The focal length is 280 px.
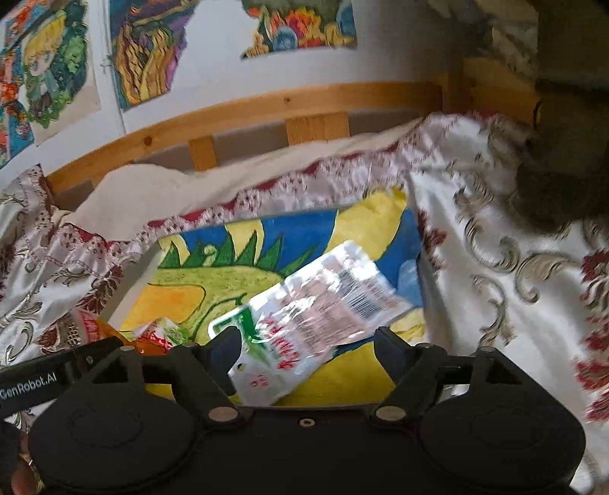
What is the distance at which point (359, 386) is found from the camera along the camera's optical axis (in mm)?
176

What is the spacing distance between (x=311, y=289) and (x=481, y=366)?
0.18m

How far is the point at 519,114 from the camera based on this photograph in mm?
304

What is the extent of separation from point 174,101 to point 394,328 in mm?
561

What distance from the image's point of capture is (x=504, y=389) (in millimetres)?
54

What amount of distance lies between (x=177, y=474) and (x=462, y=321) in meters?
0.23

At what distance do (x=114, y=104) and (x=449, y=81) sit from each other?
679mm

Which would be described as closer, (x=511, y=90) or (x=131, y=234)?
(x=511, y=90)

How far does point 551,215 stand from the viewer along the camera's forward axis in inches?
7.47

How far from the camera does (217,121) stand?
1.522 feet

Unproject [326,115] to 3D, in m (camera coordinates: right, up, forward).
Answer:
(0.039, 0.237, 0.473)

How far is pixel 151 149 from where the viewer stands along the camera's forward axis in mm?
468

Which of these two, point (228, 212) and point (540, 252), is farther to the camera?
point (228, 212)

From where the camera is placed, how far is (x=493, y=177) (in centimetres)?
27.2

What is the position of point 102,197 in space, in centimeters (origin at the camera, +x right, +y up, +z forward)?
(-37.7, 9.9, 43.4)

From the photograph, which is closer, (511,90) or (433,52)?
(511,90)

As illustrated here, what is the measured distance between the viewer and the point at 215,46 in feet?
1.43

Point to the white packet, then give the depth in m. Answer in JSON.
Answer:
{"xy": [320, 317], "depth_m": 0.226}
